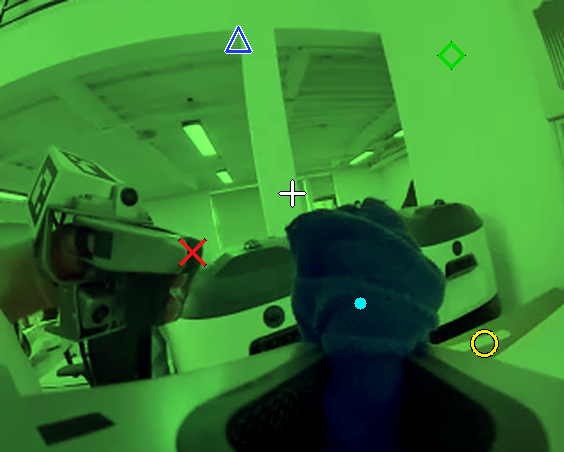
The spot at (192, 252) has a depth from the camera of 20.7 cm.
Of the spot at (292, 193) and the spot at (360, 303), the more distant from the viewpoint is the spot at (292, 193).
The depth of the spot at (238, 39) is 153.9 cm.
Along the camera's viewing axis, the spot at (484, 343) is 55.5 cm out.
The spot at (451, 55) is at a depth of 97.8 cm.
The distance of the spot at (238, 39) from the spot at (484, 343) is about 199.2 cm.
